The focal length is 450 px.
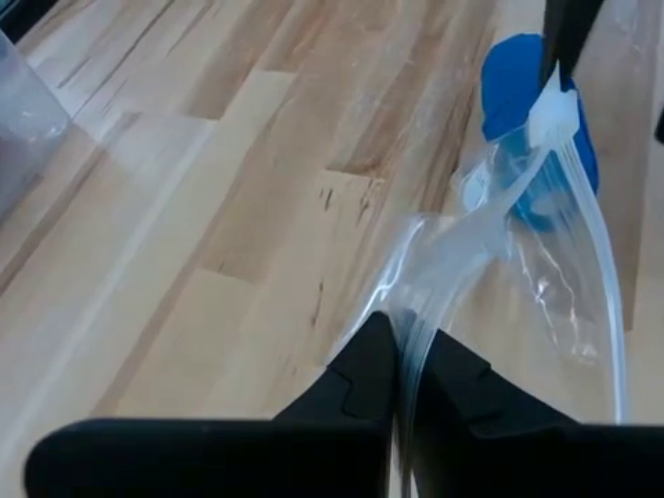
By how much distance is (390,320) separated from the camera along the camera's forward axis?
0.10m

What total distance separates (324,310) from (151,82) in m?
0.26

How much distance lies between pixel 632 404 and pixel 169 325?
0.22 metres

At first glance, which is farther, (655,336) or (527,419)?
(655,336)

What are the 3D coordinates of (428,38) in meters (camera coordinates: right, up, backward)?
(0.070, 0.153, -0.324)

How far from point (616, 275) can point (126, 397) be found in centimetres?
24.8

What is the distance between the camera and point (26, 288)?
0.28m

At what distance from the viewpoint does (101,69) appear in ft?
1.28

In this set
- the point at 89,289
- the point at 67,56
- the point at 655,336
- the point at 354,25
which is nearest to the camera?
the point at 655,336

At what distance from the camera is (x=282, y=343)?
226 millimetres

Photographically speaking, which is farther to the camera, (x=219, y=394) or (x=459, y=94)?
(x=459, y=94)

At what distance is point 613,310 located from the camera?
0.20 metres

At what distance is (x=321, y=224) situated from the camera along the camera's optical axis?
10.18 inches

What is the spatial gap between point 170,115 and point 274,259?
16.3 centimetres

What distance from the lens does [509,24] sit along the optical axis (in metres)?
0.31

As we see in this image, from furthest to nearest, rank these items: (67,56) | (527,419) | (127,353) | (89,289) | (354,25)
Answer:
(67,56)
(354,25)
(89,289)
(127,353)
(527,419)

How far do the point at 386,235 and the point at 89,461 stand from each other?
217 mm

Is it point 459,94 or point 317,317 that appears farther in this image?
point 459,94

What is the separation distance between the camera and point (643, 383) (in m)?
0.18

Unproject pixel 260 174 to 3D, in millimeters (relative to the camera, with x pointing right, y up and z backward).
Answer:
(-46, 47, -288)

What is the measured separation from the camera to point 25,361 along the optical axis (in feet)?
0.83

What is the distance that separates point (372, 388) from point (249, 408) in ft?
0.53

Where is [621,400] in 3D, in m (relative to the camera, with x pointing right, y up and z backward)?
(0.120, -0.063, -0.181)
